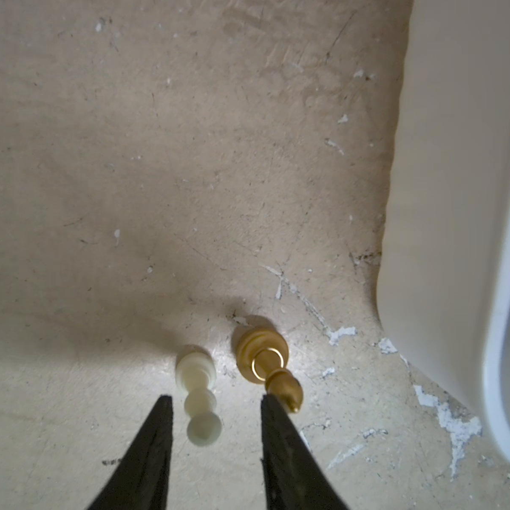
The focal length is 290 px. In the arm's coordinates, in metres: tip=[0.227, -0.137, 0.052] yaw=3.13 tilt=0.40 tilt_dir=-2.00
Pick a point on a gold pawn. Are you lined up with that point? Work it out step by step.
Gold pawn: pixel (259, 353)
Going straight down, the gripper lands at: (206, 358)
Offset right in the picture ≈ 0.023 m
Offset up in the picture ≈ 0.004 m
Picture right, in the arm's axes = (cos(yaw), sin(yaw)) = (cos(3.13), sin(3.13)) = (-1.000, 0.012)
Picture up, in the arm's axes = (-sin(yaw), cos(yaw)) = (-0.012, -1.000)
Move = offset right · picture right + offset up · picture up = 0.023 · (-1.000, 0.012) + 0.004 · (-0.012, -1.000) = (-0.023, -0.004) m
Goal = tip + move = (0.227, -0.137) + (-0.023, -0.004) = (0.204, -0.141) m
Length of the move = √((-0.023)² + (-0.004)²) = 0.023 m
Lined up (within 0.02 m)? 0.023 ≥ 0.02, so no
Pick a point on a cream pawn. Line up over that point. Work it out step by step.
Cream pawn: pixel (195, 364)
Going straight down, the gripper lands at: (206, 358)
Offset right in the picture ≈ -0.005 m
Offset up in the picture ≈ -0.001 m
Picture right, in the arm's axes = (cos(yaw), sin(yaw)) = (cos(3.13), sin(3.13)) = (-1.000, 0.012)
Picture up, in the arm's axes = (-sin(yaw), cos(yaw)) = (-0.012, -1.000)
Move = offset right · picture right + offset up · picture up = -0.005 · (-1.000, 0.012) + (-0.001) · (-0.012, -1.000) = (0.005, 0.001) m
Goal = tip + move = (0.227, -0.137) + (0.005, 0.001) = (0.232, -0.136) m
Length of the move = √(0.005² + 0.001²) = 0.005 m
Already lined up (within 0.02 m)? 0.005 < 0.02, so yes
